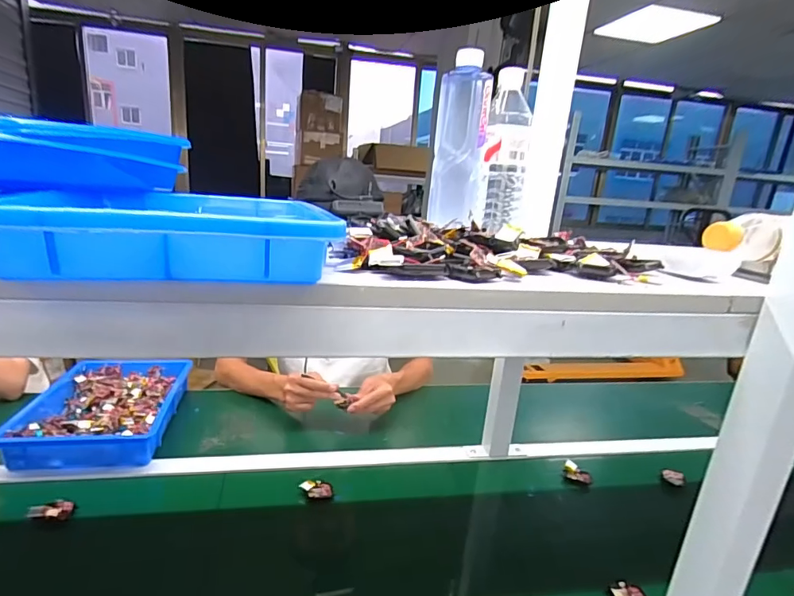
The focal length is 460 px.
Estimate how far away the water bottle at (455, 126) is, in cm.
60.2
